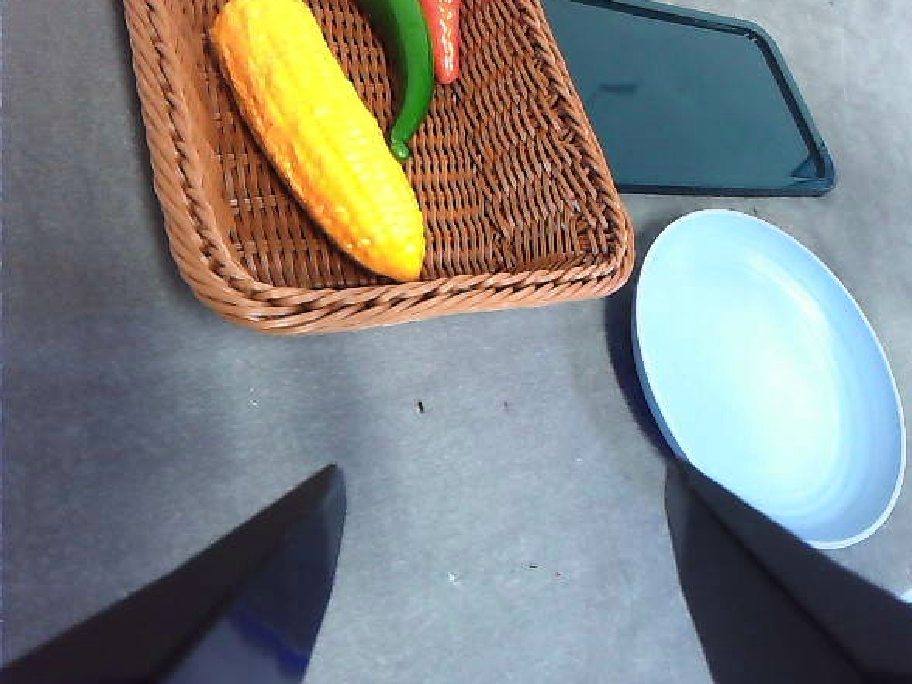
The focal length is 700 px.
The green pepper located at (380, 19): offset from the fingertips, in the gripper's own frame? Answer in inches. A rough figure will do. Left: 3 inches, up: 3 inches, forward: 11 inches
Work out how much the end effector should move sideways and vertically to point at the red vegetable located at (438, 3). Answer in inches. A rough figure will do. Left: 1 inch and up: 4 inches
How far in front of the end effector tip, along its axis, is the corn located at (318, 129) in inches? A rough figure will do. Around 7 inches
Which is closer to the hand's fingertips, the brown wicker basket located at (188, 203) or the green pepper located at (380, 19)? The brown wicker basket
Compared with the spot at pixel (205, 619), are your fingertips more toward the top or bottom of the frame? Top
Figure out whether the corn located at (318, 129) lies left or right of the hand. Left
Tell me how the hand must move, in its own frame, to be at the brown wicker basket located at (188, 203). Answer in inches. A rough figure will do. Left: 4 inches, up: 1 inch and forward: 5 inches
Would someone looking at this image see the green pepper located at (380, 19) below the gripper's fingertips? No
